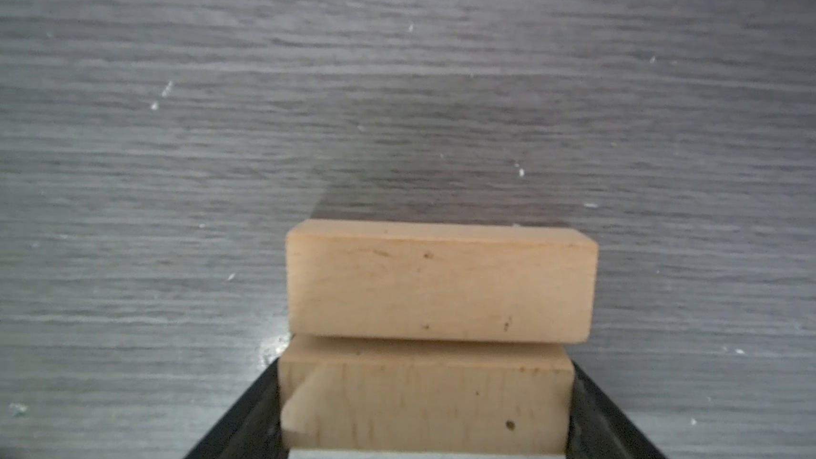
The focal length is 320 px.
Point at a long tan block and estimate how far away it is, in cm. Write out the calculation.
Pixel: (367, 393)
Endpoints: (280, 390), (570, 400)
Apparent size = √((570 - 280)² + (400 - 390)²) = 290 px
Real size ≈ 6.6 cm
Depth = focal length · real size / apparent size = 320 · 6.6 / 290 = 7.3 cm
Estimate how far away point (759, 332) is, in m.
0.093
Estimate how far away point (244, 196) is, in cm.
8.8
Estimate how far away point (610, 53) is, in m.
0.082
